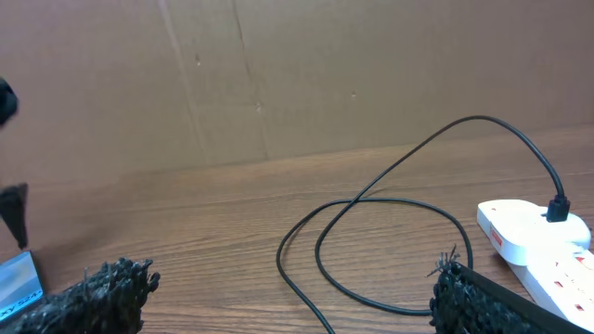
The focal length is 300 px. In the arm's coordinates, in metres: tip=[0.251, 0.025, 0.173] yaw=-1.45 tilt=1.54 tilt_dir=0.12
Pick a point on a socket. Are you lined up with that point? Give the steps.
Socket: pixel (543, 245)
Where the gripper would land if it went straight down: below the picture
Error right in the picture ≈ 0.194 m
Error up in the picture ≈ 0.134 m
Picture right, in the arm's axes = (cos(yaw), sin(yaw)) = (cos(-1.45), sin(-1.45)) = (0.121, -0.993)
Picture up, in the arm's axes = (-sin(yaw), cos(yaw)) = (0.993, 0.121)
Move = error right * picture right + error up * picture up = 0.194 * (0.121, -0.993) + 0.134 * (0.993, 0.121) = (0.157, -0.176) m
Target = tip + move = (0.251, 0.025) + (0.157, -0.176) = (0.408, -0.151) m
Length of the move = sqrt(0.157^2 + (-0.176)^2) = 0.236 m
Lined up (within 0.02 m)? 0.236 >= 0.02, so no
